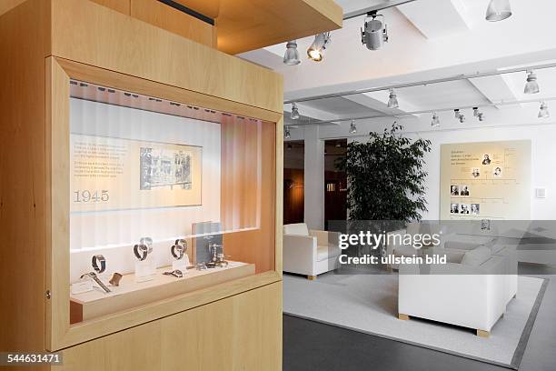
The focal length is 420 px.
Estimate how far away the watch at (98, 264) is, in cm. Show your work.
Opposite edges: (98, 254), (98, 273)
Actual size ≈ 6.3 cm
Apparent size = 273 − 254 = 19 px
Depth = focal length × actual size ÷ apparent size = 420 × 6.3 ÷ 19 = 139.3 cm
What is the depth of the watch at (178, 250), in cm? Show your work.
Opposite edges: (178, 238), (178, 259)
Actual size ≈ 8.3 cm
Apparent size = 259 − 238 = 21 px
Depth = focal length × actual size ÷ apparent size = 420 × 8.3 ÷ 21 = 166.0 cm
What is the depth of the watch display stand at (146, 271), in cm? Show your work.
Opposite edges: (146, 257), (146, 281)
Actual size ≈ 8.6 cm
Apparent size = 281 − 257 = 24 px
Depth = focal length × actual size ÷ apparent size = 420 × 8.6 ÷ 24 = 150.5 cm
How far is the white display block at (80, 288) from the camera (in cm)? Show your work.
Opposite edges: (70, 289), (93, 285)
Actual size ≈ 7.2 cm
Apparent size = √((93 − 70)² + (289 − 285)²) = 23 px
Depth = focal length × actual size ÷ apparent size = 420 × 7.2 ÷ 23 = 131.5 cm
